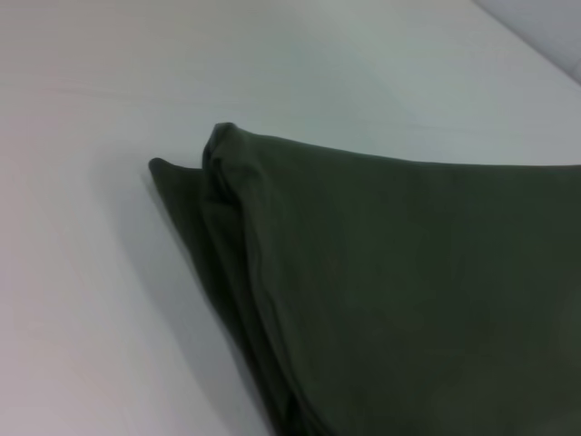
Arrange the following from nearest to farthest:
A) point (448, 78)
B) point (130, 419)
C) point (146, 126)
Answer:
point (130, 419) < point (146, 126) < point (448, 78)

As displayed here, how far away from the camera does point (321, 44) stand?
0.585 metres

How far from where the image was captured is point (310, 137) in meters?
0.423

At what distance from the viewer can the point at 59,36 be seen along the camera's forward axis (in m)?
0.392

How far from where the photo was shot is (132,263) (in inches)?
10.37

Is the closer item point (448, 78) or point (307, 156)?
point (307, 156)

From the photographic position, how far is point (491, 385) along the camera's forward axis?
0.957ft

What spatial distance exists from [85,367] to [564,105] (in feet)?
2.476

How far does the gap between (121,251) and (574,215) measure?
408 millimetres

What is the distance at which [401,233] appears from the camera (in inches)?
14.41

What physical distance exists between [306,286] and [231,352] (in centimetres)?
6.2

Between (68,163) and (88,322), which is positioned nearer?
(88,322)

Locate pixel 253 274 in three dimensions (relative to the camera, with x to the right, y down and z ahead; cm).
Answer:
(-1.5, 2.7, 28.0)

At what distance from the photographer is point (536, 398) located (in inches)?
11.75

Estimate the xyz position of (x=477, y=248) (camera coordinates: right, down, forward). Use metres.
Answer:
(0.135, 0.019, 0.389)

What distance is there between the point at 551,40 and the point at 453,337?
820 mm

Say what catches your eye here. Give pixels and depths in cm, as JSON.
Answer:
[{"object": "shirt", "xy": [391, 282], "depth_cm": 32.3}]

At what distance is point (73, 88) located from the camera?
0.353 metres
